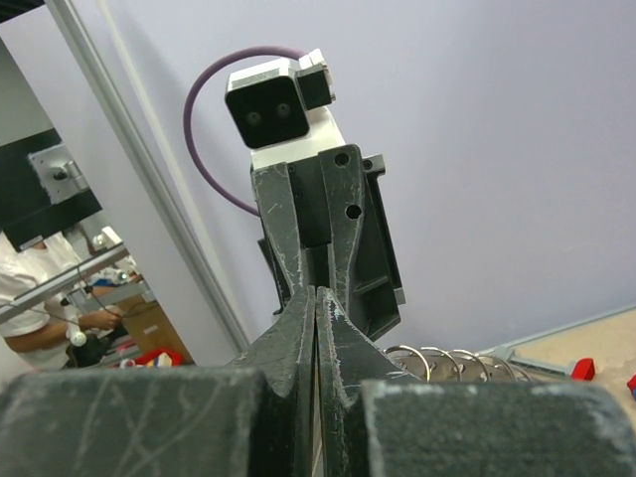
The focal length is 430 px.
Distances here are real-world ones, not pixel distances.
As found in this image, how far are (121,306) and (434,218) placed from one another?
2.955ft

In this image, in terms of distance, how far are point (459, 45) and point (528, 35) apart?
110mm

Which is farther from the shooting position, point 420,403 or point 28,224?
point 28,224

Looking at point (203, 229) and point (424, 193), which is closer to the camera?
point (424, 193)

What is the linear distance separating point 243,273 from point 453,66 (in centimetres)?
54.9

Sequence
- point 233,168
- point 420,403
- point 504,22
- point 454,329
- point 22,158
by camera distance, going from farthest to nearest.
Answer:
1. point 22,158
2. point 454,329
3. point 233,168
4. point 504,22
5. point 420,403

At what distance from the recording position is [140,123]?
766 mm

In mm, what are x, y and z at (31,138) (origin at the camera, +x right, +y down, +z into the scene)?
(-660, -230, 989)

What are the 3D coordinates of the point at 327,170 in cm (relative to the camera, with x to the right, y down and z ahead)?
(0.5, -3.7, 23.5)

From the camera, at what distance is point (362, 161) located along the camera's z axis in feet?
0.811

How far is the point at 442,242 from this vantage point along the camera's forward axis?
0.826 metres

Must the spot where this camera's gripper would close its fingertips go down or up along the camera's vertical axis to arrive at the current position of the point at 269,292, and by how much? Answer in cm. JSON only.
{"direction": "down", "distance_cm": 8.5}

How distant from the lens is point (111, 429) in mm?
31

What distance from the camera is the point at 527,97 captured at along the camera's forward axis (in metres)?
0.728

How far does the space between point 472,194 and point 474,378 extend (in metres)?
0.342

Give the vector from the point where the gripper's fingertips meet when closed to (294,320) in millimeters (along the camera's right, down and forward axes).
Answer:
(-5, -7, -39)

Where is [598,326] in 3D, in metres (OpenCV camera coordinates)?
(0.524, 0.164, 0.793)

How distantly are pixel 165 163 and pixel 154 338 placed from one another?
68.8cm

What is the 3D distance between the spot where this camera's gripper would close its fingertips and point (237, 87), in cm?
15.1

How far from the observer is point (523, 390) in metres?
0.033

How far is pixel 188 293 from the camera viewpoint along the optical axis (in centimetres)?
102.8

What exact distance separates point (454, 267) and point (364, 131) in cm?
31.9

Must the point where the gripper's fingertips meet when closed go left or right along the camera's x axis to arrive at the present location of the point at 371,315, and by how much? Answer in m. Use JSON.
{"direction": "right", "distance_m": 0.030}

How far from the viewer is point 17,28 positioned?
838 millimetres

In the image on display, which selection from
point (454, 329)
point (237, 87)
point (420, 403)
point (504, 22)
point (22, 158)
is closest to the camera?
point (420, 403)

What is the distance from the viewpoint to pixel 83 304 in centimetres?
111.6

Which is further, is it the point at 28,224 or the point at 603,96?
the point at 28,224
